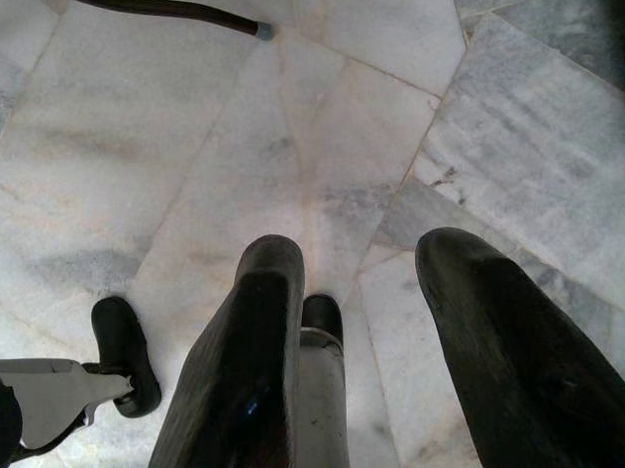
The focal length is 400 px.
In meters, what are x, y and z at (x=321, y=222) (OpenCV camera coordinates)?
(0.014, -0.019, 0.637)

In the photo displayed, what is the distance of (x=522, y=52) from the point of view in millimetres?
640

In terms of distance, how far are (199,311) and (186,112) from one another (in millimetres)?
327

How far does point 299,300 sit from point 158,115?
660mm

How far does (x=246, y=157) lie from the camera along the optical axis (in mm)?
644

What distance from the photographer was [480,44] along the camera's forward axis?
64.2cm

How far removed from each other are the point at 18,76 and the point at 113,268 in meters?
0.368

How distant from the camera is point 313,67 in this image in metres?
0.645

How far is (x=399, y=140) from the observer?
25.14 inches

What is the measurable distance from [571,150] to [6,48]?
0.955m

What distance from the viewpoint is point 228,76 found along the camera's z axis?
649 mm

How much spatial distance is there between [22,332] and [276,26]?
65.9 cm

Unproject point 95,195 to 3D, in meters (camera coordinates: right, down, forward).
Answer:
(-0.360, -0.064, 0.652)

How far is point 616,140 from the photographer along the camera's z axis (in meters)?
0.631

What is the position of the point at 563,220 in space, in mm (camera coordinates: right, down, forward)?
(400, -22, 631)

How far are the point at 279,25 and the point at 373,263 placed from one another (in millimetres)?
421

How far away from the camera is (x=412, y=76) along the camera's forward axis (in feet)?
2.106

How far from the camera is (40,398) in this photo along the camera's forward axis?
15.44 inches
